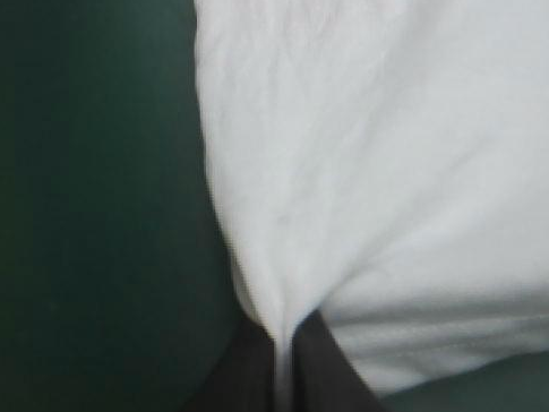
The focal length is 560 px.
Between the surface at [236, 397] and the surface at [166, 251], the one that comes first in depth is the surface at [236, 397].
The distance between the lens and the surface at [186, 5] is 9.6 inches.
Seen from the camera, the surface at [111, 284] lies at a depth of 7.8 inches.
